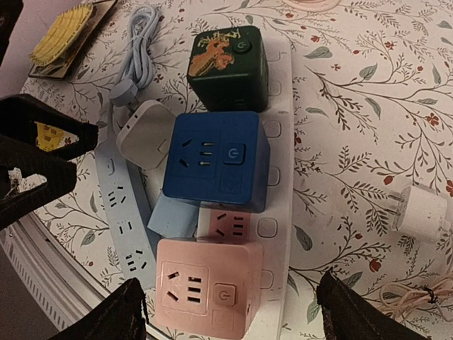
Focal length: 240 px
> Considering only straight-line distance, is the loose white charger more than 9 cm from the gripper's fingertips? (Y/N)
Y
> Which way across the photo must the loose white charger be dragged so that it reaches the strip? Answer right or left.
left
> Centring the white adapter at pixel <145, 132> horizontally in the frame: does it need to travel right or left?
right
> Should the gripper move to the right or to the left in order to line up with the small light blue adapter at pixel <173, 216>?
left
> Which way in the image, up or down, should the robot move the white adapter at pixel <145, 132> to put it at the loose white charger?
down
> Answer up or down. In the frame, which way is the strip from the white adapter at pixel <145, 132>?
down
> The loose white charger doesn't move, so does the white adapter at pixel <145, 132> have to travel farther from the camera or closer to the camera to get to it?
closer
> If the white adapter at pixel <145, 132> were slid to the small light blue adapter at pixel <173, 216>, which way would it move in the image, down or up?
down
